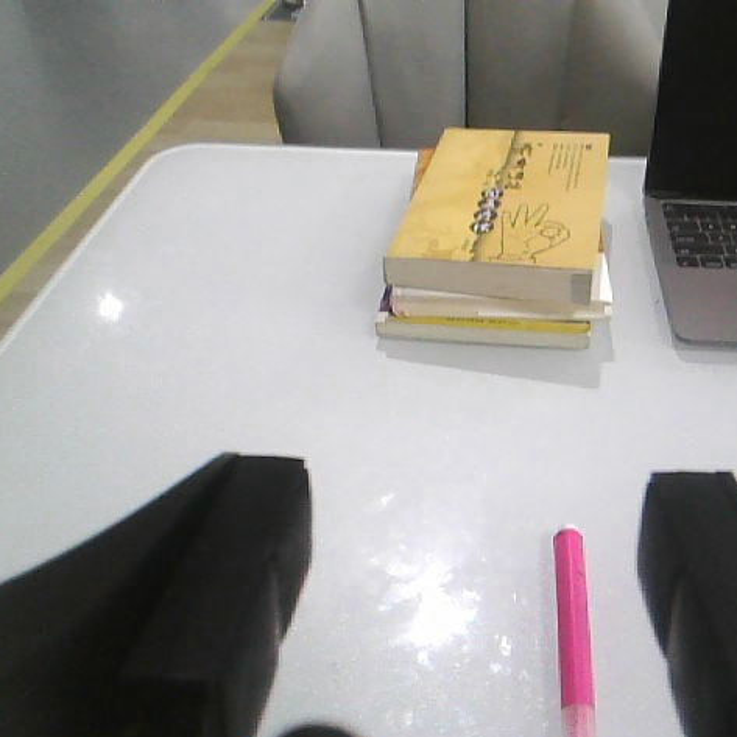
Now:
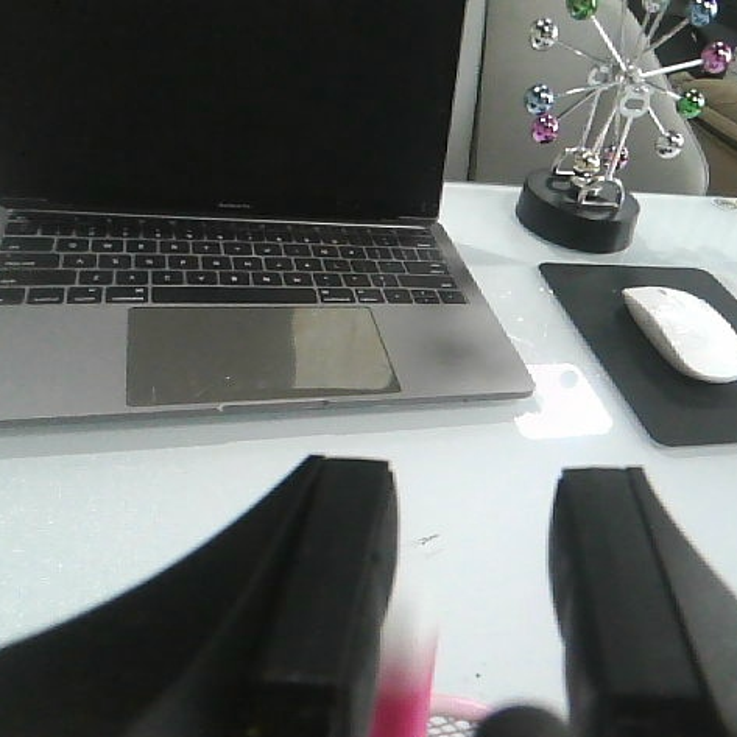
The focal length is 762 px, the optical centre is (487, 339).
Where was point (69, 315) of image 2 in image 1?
[732, 275]
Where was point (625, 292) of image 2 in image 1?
out of view
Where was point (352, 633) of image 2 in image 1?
on the gripper
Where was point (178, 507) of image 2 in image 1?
out of view
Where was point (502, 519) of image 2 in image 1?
out of view
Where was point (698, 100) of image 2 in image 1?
out of view
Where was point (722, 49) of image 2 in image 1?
out of view
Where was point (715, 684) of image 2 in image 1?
on the gripper
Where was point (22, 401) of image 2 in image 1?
[730, 330]
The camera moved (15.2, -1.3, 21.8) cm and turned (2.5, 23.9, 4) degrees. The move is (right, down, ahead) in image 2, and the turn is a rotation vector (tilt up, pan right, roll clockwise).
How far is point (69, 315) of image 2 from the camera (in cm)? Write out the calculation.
Match in image 1: (732, 275)
Lens distortion: small
Without the rotation = (732, 275) rotated by (-2.5, -23.9, -4) degrees = (402, 306)
Parallax in x = 402 - 69 = 333 px
Pixels from centre = 402 - 487 = -85 px
Depth = (focal length * move right - pixels from centre * move ahead) / parallax = (762 * 15.2 - (-85) * 21.8) / 333 = (11582.4 - (-1853)) / 333 = 13435.4 / 333 = 40.3 cm
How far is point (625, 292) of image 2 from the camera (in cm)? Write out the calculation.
Match in image 1: out of view, so can't triangulate
Estimated depth: about 56.0 cm
